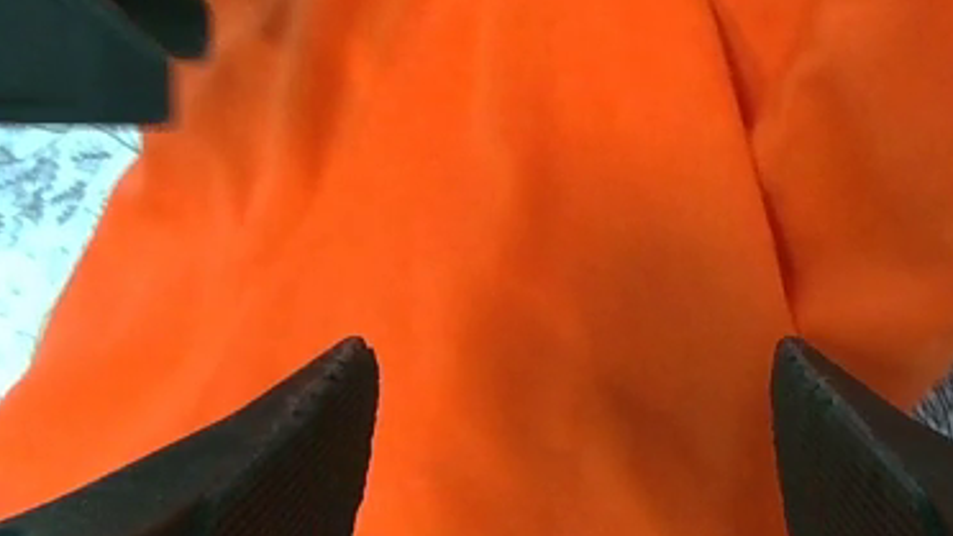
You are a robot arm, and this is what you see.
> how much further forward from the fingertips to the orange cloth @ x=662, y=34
6 cm.
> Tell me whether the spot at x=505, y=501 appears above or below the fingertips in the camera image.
Below.
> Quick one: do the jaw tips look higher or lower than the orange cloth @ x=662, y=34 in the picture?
Lower.
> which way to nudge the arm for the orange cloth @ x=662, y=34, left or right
Right.
